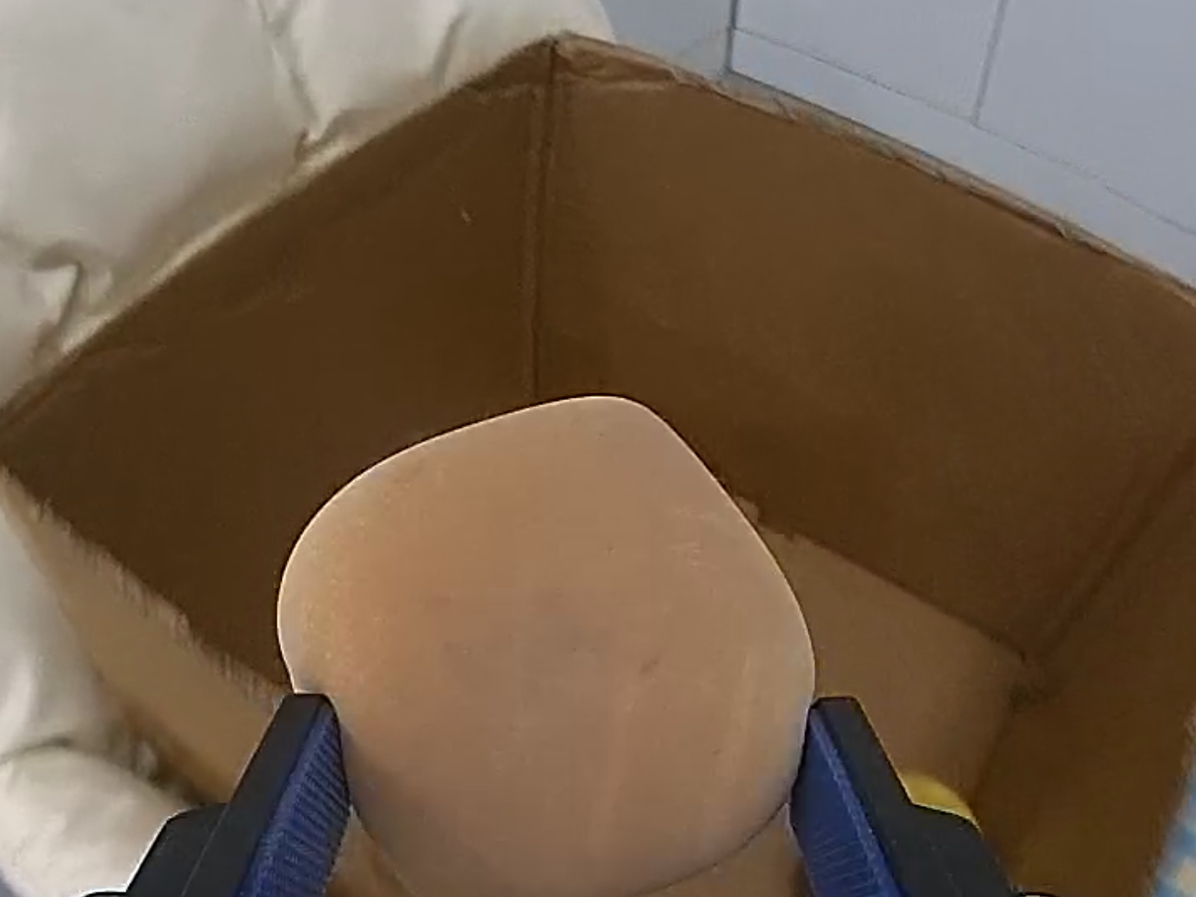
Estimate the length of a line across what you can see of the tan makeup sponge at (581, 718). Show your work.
True size ≈ 5.9 cm
Edge pixels: (444, 435), (663, 885)
Apparent size = √((663 - 444)² + (885 - 435)²) = 500 px
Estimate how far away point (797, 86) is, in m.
1.547
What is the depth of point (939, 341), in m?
0.375
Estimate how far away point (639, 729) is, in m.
0.109
